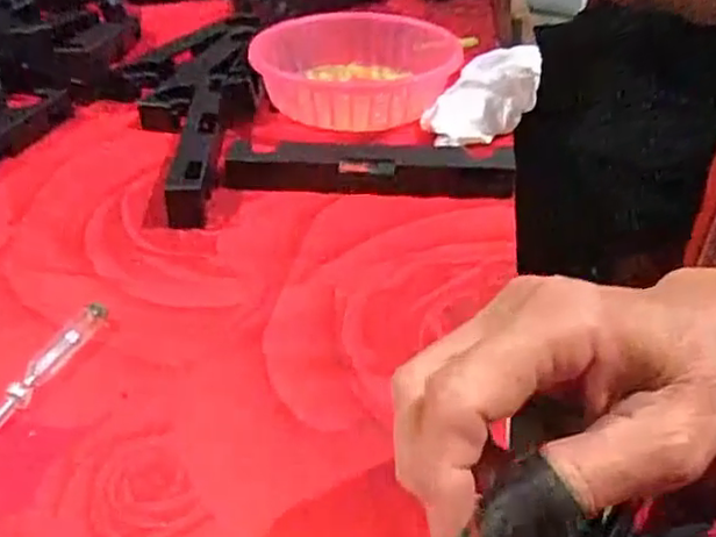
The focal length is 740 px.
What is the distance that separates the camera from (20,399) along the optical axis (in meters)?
0.347

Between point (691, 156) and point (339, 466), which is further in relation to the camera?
point (691, 156)

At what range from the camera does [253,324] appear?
1.312ft

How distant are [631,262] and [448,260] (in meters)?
0.426

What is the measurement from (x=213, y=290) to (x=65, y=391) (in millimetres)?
104

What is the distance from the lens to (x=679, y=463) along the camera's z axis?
0.708ft

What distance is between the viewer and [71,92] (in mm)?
628

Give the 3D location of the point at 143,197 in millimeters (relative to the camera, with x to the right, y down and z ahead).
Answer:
(-146, -49, 500)

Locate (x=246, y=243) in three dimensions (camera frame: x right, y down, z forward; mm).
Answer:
(-70, -16, 468)

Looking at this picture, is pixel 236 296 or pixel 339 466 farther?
pixel 236 296

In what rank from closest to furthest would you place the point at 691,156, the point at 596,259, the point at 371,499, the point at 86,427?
the point at 371,499 → the point at 86,427 → the point at 691,156 → the point at 596,259

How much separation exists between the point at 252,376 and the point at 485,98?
0.301 m

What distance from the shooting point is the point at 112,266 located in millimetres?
439

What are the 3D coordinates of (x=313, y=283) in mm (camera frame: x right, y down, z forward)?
(-25, 8, 419)

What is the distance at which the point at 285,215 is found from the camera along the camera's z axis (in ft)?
1.622

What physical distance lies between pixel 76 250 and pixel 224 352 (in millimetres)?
137

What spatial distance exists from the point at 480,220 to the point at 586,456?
281 millimetres

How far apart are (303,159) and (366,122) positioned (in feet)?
0.405

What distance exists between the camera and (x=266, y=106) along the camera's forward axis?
0.603 metres

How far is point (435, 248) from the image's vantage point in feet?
1.493

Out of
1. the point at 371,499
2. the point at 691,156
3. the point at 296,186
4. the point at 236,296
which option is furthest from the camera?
the point at 691,156

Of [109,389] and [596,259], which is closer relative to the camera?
[109,389]

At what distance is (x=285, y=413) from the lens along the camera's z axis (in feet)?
1.148
